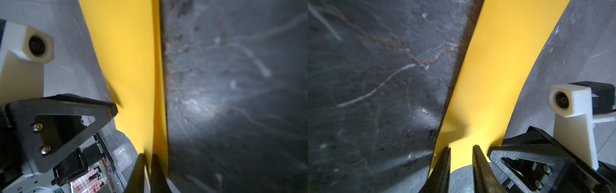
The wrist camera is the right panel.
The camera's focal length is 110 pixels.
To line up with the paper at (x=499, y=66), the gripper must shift right.
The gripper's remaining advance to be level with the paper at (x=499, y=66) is 27 millimetres.
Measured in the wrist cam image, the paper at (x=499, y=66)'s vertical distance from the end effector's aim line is 65 millimetres up.
